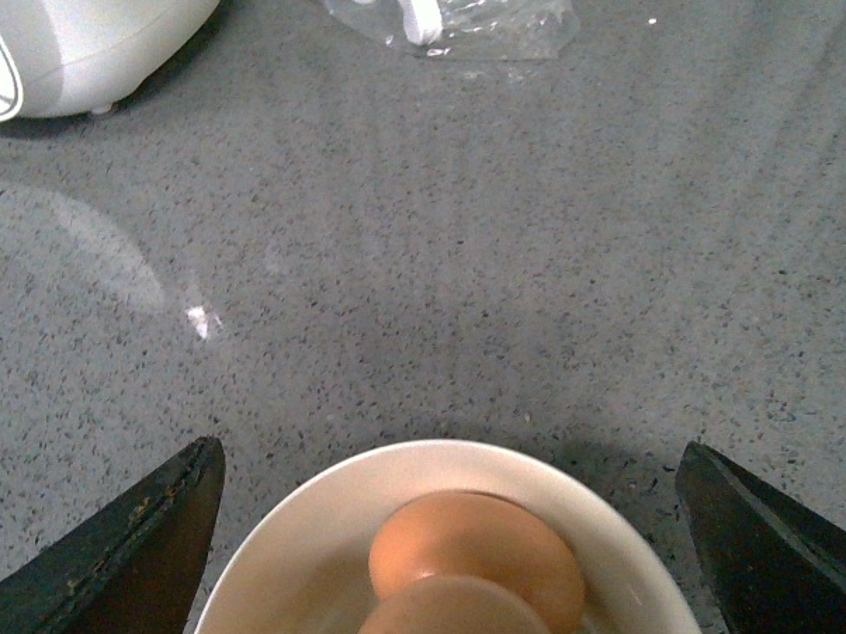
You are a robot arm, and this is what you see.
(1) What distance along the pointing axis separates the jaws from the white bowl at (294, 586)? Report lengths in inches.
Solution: about 0.7 inches
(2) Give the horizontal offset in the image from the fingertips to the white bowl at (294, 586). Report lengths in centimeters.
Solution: left: 3.5 centimeters
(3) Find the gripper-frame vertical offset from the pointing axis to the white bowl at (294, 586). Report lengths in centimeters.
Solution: down: 6.1 centimeters
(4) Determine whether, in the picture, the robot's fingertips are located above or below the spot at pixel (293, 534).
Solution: above
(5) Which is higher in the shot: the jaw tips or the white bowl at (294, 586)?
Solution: the jaw tips
